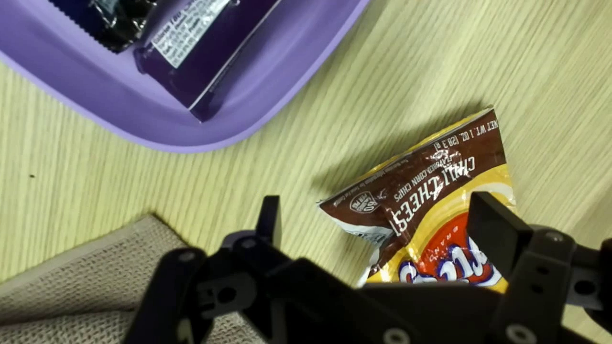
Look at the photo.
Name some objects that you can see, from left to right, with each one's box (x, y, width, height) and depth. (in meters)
1. purple plastic tray: [0, 0, 369, 153], 0.178 m
2. beige cloth: [0, 216, 262, 128], 0.247 m
3. purple snack bar: [134, 0, 146, 121], 0.166 m
4. chili cheese chip bag: [318, 108, 197, 183], 0.203 m

